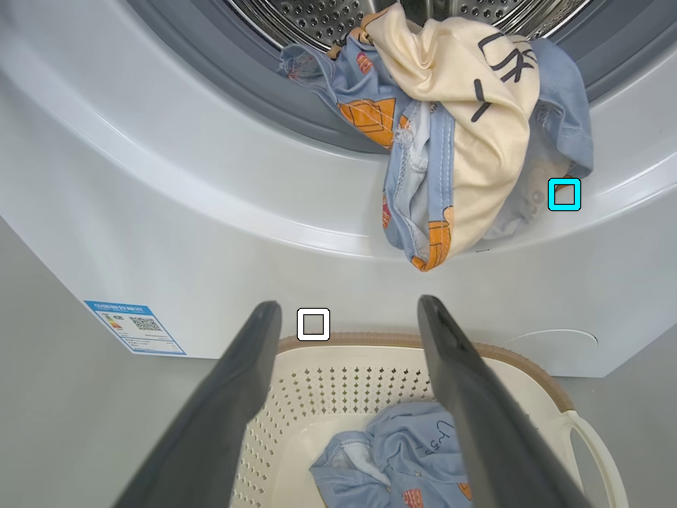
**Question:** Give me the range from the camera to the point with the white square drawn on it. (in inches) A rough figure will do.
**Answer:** 13

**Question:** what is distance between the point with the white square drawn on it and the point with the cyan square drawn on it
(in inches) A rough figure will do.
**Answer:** 9

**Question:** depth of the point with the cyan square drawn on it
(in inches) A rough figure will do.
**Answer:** 9

